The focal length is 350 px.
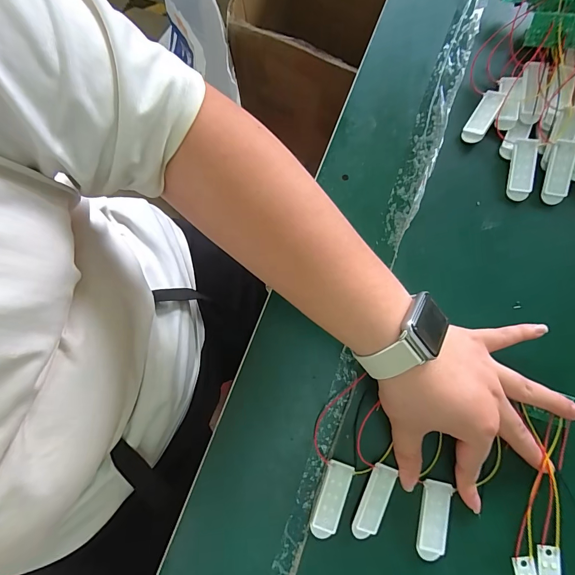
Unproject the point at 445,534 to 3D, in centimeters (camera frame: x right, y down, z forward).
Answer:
(12.5, 19.5, 28.8)

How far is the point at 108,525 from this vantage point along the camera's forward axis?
364 mm

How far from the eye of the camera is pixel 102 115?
0.192 meters

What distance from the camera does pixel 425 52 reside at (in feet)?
1.205

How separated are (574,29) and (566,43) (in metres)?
0.012

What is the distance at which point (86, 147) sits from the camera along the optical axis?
19.7 centimetres

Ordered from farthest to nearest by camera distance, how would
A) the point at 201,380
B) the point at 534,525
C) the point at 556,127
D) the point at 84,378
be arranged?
the point at 201,380 > the point at 556,127 > the point at 534,525 > the point at 84,378

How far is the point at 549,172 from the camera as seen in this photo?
33.8 centimetres

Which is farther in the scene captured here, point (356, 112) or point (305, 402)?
point (356, 112)

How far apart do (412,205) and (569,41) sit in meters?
0.209

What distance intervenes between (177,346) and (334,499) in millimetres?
204

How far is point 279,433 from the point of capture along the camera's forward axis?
0.305 meters

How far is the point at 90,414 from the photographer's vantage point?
272mm

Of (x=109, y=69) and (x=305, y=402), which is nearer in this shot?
(x=109, y=69)

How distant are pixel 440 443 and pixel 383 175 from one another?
0.244 metres

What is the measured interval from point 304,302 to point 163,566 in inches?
9.42

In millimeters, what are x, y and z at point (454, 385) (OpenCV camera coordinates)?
(113, 66, 243)

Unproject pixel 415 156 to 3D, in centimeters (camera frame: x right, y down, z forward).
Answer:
(12.8, -13.1, 35.1)

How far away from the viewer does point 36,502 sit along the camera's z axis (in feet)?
0.824

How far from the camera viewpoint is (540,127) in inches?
13.44

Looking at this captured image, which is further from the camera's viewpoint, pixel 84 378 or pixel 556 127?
pixel 556 127

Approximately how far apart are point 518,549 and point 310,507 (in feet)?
0.548

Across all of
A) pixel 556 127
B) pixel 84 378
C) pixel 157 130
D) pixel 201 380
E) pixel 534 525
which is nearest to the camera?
pixel 157 130
